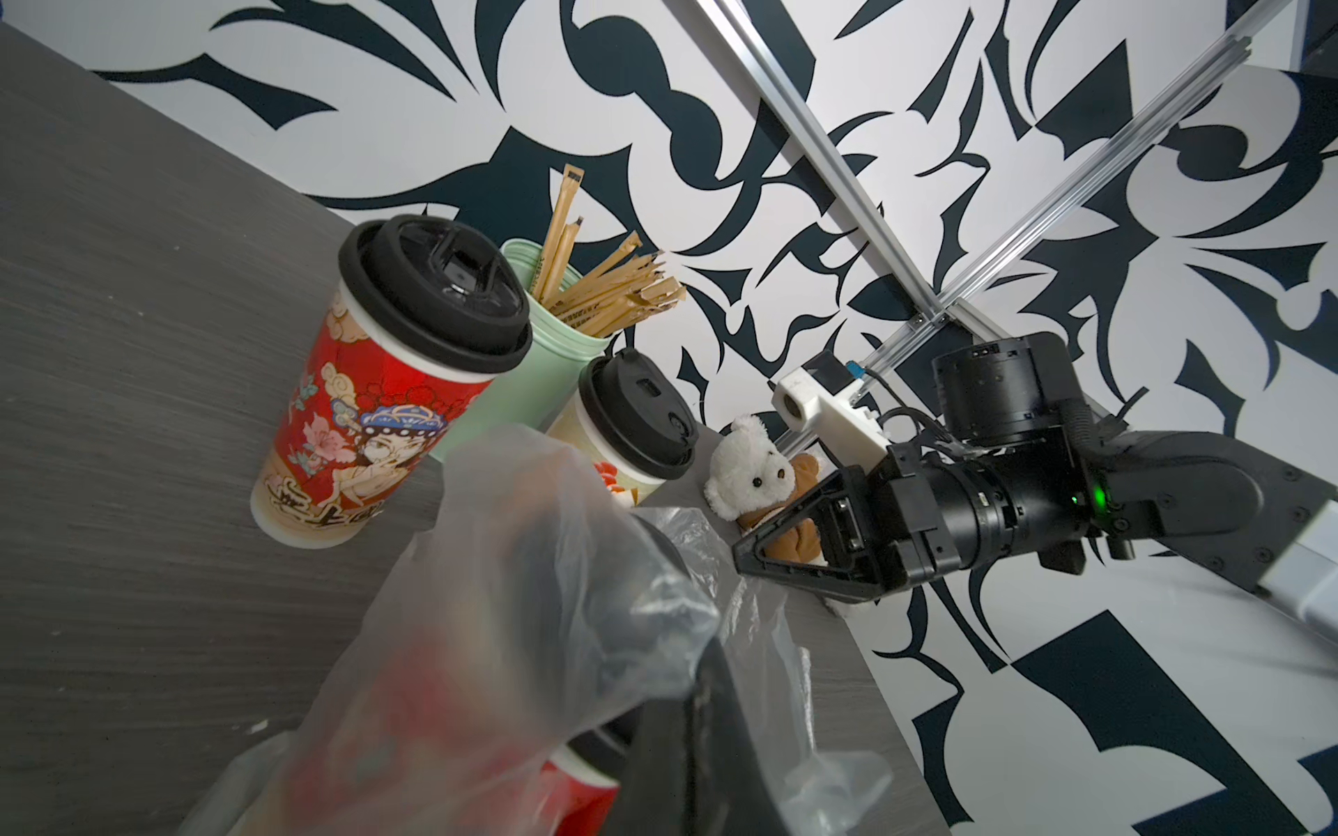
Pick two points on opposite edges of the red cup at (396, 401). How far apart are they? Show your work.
Real size ≈ 18.7 cm
Endpoints: (345, 540), (462, 224)
Size in pixels = √((462 - 345)² + (540 - 224)²) = 337 px
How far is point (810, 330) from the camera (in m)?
0.831
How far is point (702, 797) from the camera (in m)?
0.061
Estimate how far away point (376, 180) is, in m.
0.506
